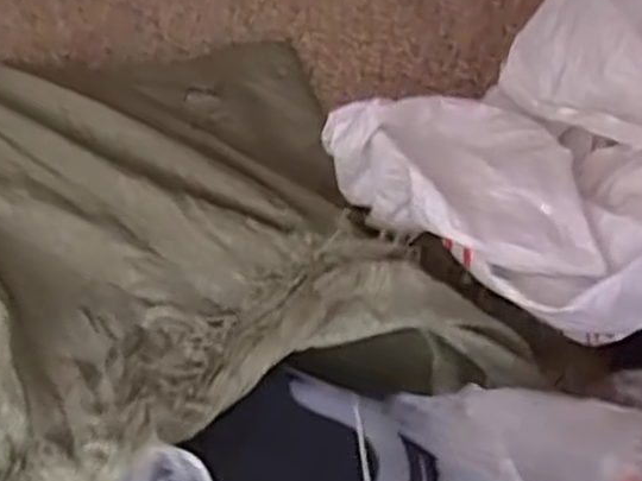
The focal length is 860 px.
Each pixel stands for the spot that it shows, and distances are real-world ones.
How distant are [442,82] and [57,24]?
0.514m

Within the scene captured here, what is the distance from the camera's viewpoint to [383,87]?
3.397 feet

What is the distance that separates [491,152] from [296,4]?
49.2 centimetres

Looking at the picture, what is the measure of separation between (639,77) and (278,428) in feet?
1.402

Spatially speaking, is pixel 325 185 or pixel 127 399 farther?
pixel 325 185

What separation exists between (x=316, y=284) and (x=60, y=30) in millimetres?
637

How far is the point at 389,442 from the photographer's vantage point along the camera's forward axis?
686 mm

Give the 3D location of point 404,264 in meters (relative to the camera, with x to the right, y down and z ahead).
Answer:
(0.068, 0.019, 0.704)

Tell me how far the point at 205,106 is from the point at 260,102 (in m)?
0.081

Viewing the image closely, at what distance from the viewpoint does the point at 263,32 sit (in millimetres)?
1121

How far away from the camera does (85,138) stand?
2.828 ft

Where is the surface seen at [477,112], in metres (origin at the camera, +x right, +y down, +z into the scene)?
(0.145, -0.119, 0.788)

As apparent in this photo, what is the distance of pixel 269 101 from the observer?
3.311 ft

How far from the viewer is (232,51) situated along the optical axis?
1.078 metres

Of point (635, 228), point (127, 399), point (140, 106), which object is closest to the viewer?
point (127, 399)

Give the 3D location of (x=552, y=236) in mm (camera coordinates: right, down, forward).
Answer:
(198, -3, 726)

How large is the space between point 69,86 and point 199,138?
0.481ft

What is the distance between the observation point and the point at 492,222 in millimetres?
729

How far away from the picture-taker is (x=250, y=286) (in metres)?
0.715

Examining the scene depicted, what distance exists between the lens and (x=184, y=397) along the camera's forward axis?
2.006ft

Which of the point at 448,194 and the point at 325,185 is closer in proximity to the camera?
the point at 448,194

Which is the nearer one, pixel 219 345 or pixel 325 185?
pixel 219 345

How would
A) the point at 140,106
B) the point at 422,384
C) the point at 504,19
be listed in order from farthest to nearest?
the point at 504,19 → the point at 140,106 → the point at 422,384
